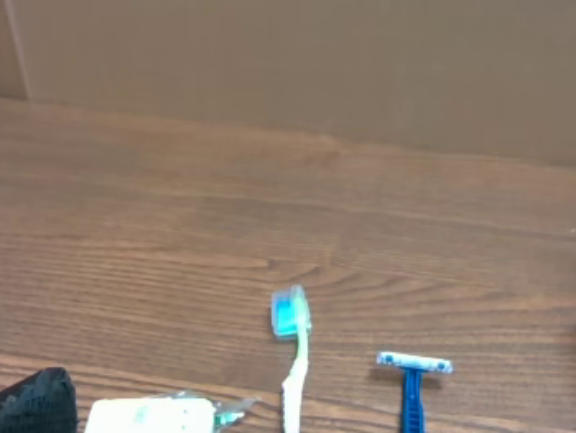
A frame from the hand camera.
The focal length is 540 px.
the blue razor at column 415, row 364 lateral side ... Right.
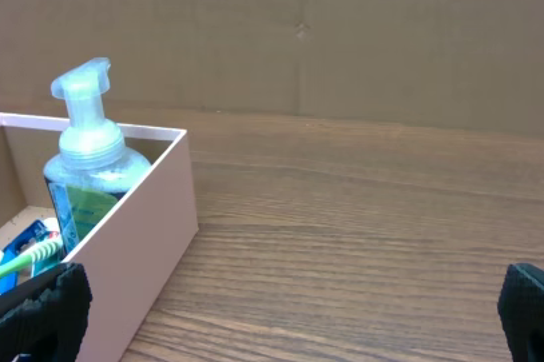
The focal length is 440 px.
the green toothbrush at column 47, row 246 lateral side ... Left.
